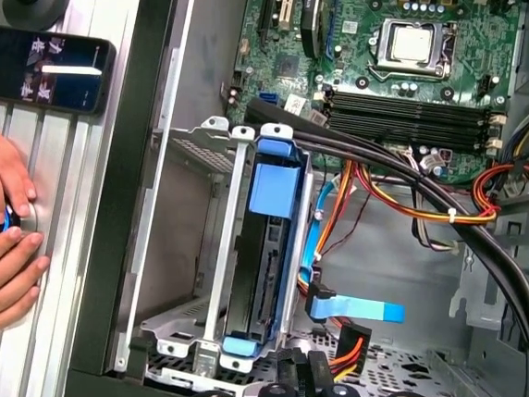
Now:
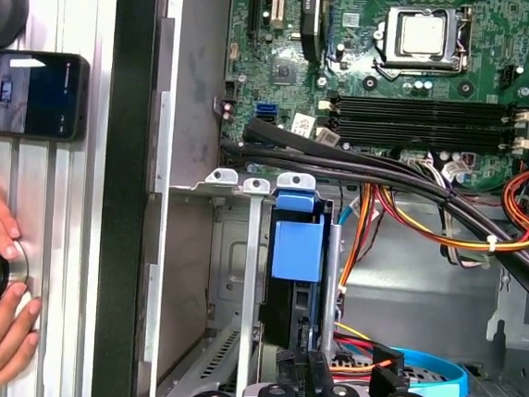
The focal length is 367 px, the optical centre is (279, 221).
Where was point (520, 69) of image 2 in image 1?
[495, 79]
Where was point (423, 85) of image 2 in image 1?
[409, 87]
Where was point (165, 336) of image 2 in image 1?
[153, 275]
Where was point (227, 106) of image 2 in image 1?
[233, 92]
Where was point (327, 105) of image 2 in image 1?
[321, 97]
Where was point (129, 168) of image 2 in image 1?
[139, 106]
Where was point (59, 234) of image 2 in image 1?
[69, 200]
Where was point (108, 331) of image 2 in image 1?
[104, 241]
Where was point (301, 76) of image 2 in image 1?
[302, 72]
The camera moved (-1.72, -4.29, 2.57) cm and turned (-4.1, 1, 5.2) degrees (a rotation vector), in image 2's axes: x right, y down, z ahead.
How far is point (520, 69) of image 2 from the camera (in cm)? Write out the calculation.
Match in image 1: (495, 79)
Lens distortion: small
Without the rotation = (495, 79) rotated by (4.1, -1, -5.2) degrees = (478, 30)
Disparity in x = 478 − 520 = -42 px
Pixels from centre = 478 − 279 = 199 px
Depth = (focal length × move right − pixels from centre × move ahead) ÷ disparity = (367 × (-1.72) − 199 × 2.57) ÷ (-42) = (-631.24 − 511.43) ÷ (-42) = -1142.67 ÷ (-42) = 27.2 cm
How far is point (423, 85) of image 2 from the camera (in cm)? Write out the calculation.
Match in image 1: (409, 87)
Lens distortion: small
Without the rotation = (409, 87) rotated by (4.1, -1, -5.2) degrees = (392, 46)
Disparity in y = 46 − 85 = -39 px
Pixels from centre = 46 − 221 = -175 px
Depth = (focal length × move down − pixels from centre × move ahead) ÷ disparity = (367 × (-4.29) − (-175) × 2.57) ÷ (-39) = (-1574.43 − (-449.75)) ÷ (-39) = -1124.68 ÷ (-39) = 28.8 cm
